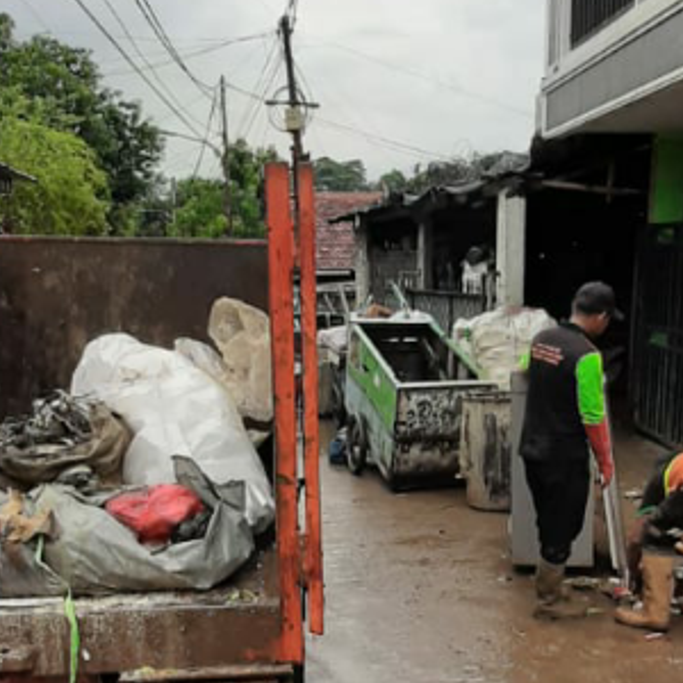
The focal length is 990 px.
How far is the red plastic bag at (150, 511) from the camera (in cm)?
316.4
